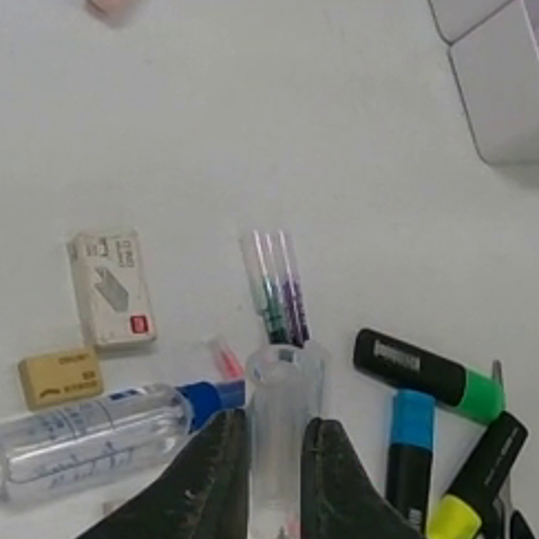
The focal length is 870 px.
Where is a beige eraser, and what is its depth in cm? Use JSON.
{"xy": [60, 376], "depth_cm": 37.8}
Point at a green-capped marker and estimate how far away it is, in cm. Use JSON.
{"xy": [429, 376], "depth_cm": 50.3}
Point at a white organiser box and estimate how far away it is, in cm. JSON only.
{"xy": [535, 124], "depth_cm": 56.6}
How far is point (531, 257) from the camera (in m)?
0.613
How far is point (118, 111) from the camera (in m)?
0.445
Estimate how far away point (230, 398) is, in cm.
41.3
